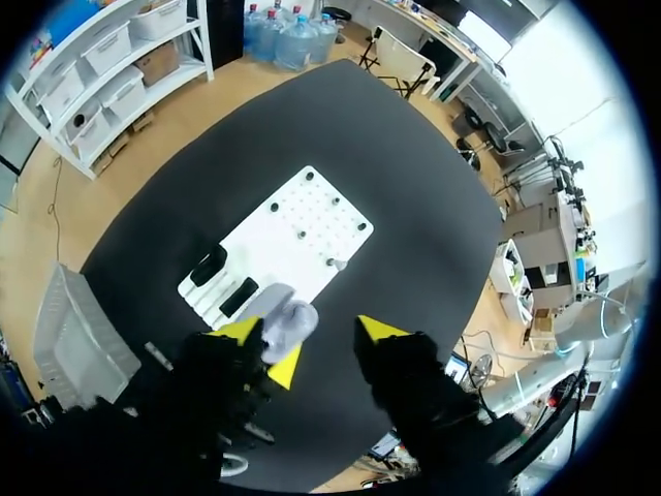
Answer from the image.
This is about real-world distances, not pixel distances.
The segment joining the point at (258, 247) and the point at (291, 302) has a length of 20 centimeters.
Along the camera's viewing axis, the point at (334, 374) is 31 centimeters out.
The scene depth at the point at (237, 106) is 117 centimeters.
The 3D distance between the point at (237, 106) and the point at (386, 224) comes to 133 centimeters.
